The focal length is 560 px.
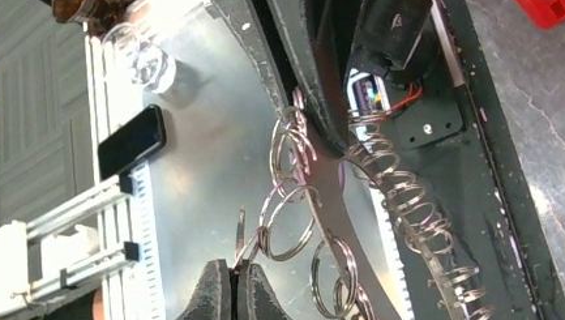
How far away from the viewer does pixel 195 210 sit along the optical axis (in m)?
0.787

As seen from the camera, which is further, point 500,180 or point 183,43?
point 183,43

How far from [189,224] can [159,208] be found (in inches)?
2.68

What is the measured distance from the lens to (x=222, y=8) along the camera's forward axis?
202 millimetres

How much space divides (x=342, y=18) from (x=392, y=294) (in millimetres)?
431

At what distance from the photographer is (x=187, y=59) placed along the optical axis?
86.9cm

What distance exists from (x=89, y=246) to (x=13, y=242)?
0.552 ft

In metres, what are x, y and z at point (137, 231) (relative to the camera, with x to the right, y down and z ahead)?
(-0.221, 0.109, 0.838)

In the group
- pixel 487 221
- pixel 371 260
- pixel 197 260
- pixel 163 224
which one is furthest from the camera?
pixel 163 224

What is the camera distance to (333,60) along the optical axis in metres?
0.222

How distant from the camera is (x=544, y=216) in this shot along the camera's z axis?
54.3 cm

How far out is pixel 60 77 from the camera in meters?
2.496

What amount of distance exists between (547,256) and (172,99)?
0.560 meters

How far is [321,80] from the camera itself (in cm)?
20.3

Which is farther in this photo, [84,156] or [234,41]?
[84,156]

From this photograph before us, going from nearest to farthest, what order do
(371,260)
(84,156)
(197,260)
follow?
(371,260)
(197,260)
(84,156)

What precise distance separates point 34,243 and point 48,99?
67.56 inches

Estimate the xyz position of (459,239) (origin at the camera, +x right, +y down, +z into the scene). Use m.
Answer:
(0.178, 0.081, 0.577)

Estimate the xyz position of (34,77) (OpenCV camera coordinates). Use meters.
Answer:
(-1.179, -0.390, 2.625)

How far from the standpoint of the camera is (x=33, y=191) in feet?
7.878

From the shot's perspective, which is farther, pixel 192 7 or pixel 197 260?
pixel 192 7

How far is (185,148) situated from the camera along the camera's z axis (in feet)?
2.712

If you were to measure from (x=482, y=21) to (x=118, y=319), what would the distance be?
2.073 ft
